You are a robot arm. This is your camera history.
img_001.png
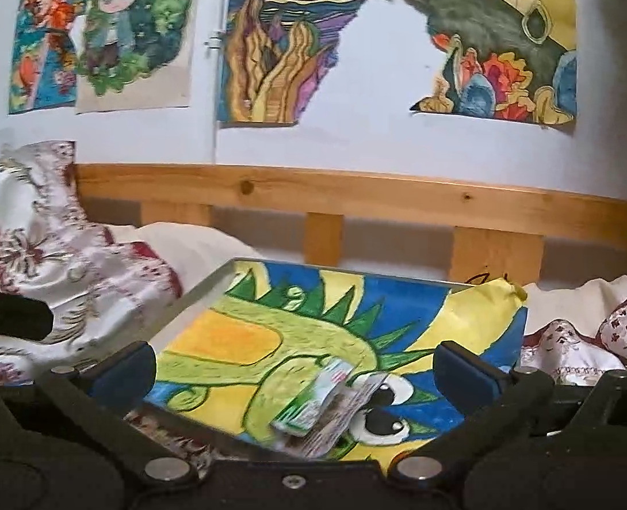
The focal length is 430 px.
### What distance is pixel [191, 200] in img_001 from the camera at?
Approx. 587 millimetres.

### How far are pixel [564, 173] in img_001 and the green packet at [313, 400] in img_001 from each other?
Approx. 456 millimetres.

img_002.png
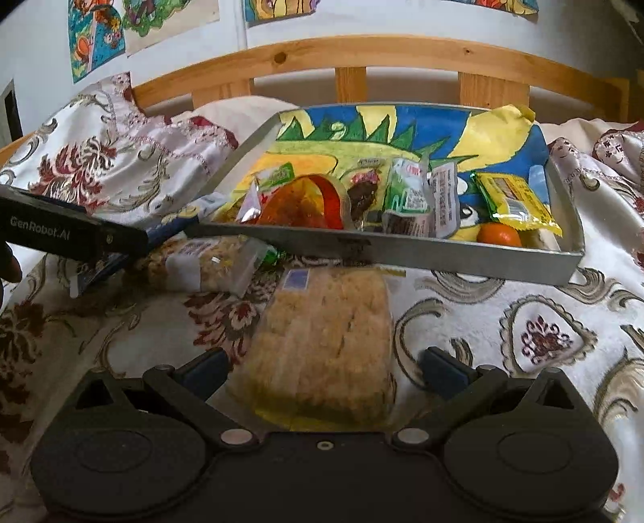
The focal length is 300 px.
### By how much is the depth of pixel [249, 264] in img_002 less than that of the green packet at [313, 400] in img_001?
91 millimetres.

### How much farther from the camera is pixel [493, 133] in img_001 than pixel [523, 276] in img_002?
351 millimetres.

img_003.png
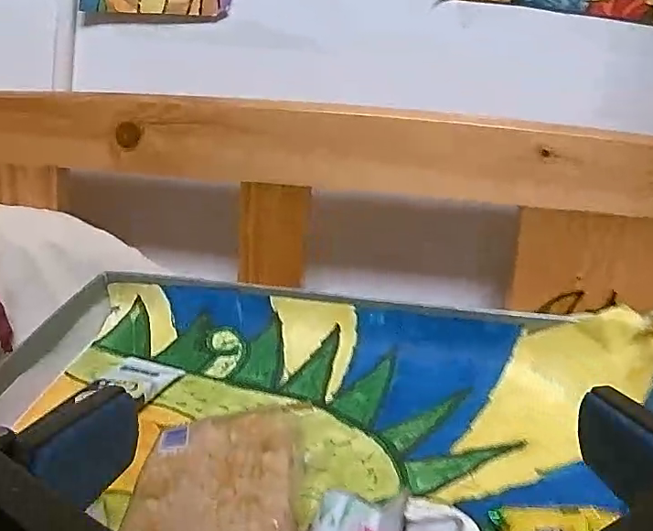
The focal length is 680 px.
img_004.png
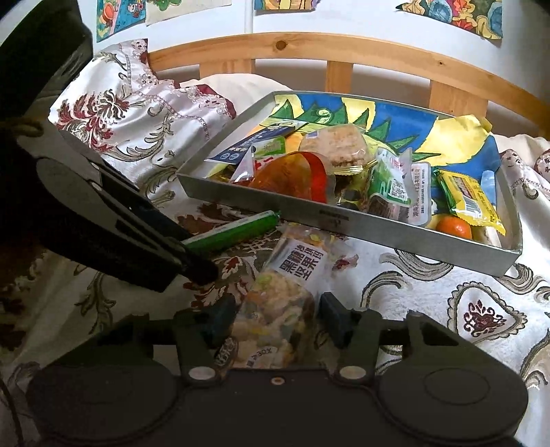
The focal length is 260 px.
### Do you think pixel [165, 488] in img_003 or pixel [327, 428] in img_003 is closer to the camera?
Pixel [165, 488] in img_003.

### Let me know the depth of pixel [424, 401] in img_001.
Approx. 339 millimetres.

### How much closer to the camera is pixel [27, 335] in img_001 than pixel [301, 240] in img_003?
311 millimetres.

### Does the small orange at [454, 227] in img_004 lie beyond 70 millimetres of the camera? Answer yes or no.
Yes.

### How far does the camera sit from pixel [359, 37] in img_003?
Approx. 488 millimetres.

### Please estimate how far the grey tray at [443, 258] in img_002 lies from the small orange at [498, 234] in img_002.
Approx. 43 millimetres.

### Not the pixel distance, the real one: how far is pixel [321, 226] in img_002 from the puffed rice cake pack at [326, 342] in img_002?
Approx. 100 millimetres.

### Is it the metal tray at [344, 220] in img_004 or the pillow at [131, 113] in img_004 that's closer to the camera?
The metal tray.

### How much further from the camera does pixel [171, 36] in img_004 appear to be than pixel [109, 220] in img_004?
Approx. 360 millimetres.

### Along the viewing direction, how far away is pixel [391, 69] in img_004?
Approx. 336 millimetres.

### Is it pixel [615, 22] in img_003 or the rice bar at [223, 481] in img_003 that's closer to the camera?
The rice bar at [223, 481] in img_003.

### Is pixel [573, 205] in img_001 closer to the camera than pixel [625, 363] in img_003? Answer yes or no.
No.

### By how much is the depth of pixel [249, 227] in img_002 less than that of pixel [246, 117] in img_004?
127 millimetres.

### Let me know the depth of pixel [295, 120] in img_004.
Approx. 372 millimetres.

